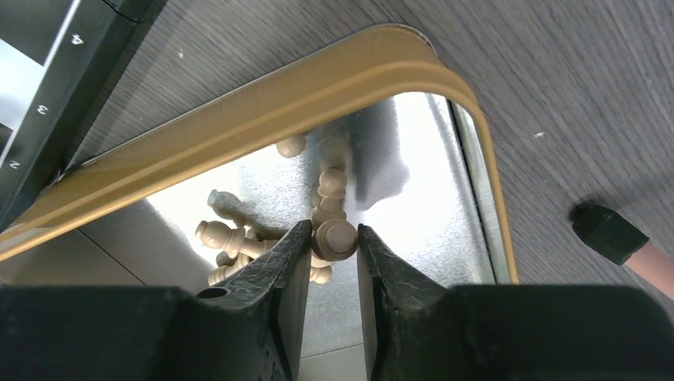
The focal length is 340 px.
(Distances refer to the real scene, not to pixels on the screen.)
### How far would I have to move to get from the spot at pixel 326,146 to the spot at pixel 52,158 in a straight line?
About 4.3 inches.

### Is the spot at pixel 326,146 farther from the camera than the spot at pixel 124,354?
Yes.

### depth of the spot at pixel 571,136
About 5.7 inches.

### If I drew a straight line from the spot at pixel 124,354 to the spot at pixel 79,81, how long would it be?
About 4.6 inches.

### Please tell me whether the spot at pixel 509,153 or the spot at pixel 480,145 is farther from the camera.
The spot at pixel 509,153.

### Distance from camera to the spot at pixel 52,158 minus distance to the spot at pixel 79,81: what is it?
About 0.9 inches.

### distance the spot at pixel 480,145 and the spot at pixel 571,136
About 3.5 inches.

